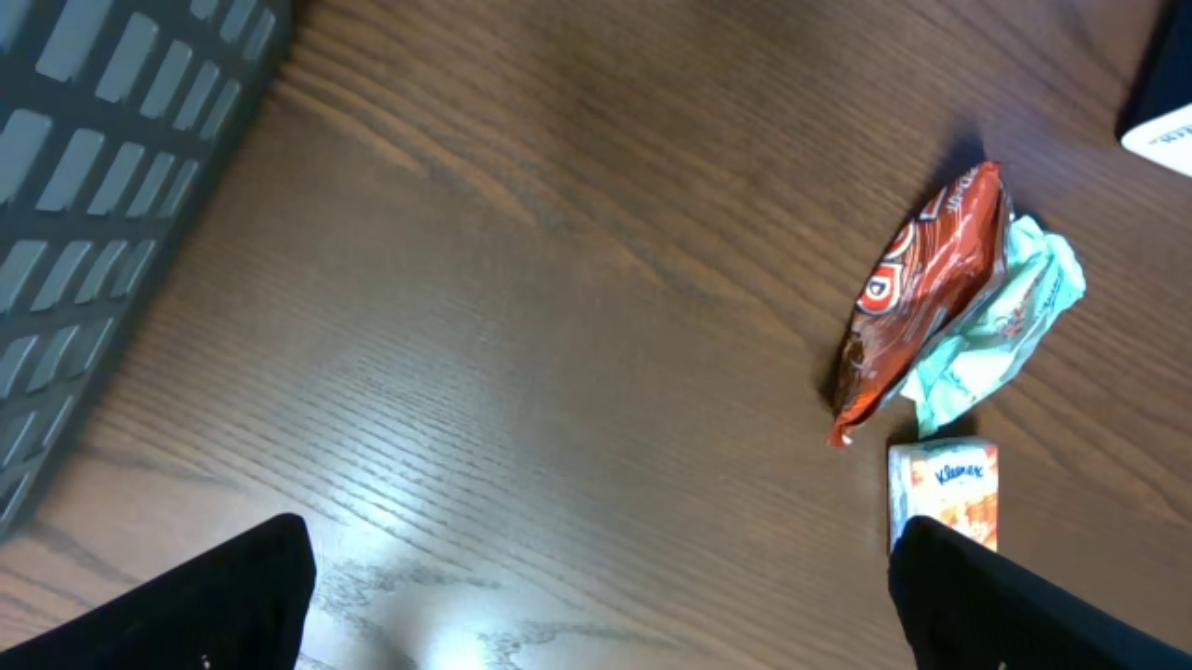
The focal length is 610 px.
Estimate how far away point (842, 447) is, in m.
0.341
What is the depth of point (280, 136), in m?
0.292
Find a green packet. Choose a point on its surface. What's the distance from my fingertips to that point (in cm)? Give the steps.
Where the fingertips would meet: at (594, 550), depth ~ 9.5 cm
Green packet: at (975, 356), depth ~ 30.2 cm
Ahead = object depth - fingertip depth = 30.2 - 9.5 = 20.7 cm
Right of the fingertips ~ 18.9 cm
Down from the fingertips ~ -2.4 cm
Total distance = sqrt(ahead**2 + right**2 + down**2) = sqrt(20.7**2 + 18.9**2 + (-2.4)**2) = 28.1 cm
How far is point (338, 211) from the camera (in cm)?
29.9
